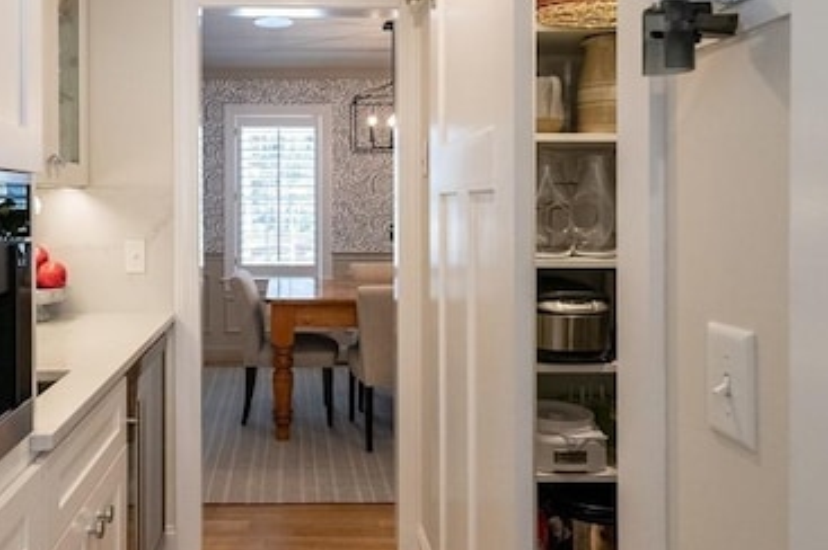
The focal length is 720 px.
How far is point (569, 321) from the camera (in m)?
1.79
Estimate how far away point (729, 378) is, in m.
0.73
